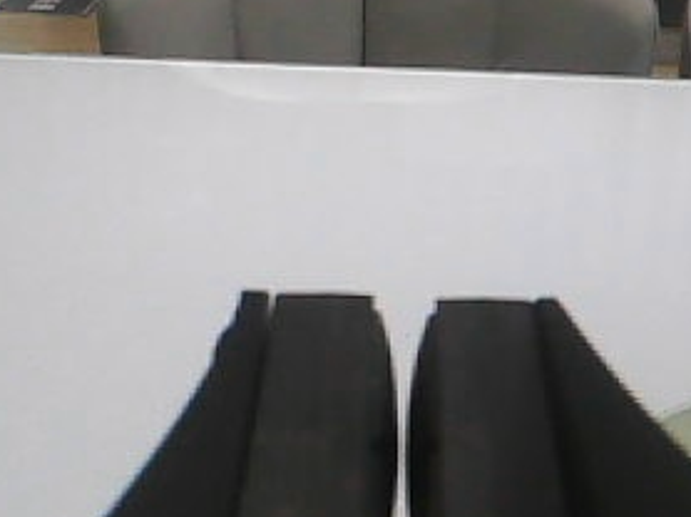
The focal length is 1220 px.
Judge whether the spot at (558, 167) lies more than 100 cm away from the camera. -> no
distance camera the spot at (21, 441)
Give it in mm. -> Roughly 465 mm from the viewpoint.
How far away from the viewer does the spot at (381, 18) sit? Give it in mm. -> Around 1148 mm.
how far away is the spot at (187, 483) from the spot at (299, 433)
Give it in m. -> 0.010 m or so.
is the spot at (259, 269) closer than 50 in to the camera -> yes
